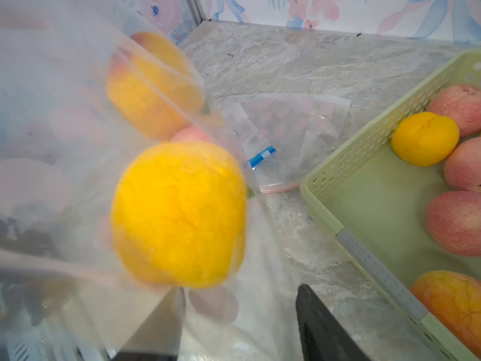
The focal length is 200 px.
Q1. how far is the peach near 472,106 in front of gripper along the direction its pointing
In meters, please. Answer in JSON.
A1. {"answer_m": 0.210}

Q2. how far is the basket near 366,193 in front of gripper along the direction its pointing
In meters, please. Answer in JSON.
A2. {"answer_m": 0.193}

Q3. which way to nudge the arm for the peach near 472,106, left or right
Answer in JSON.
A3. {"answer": "right"}

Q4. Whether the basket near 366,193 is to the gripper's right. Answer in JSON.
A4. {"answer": true}

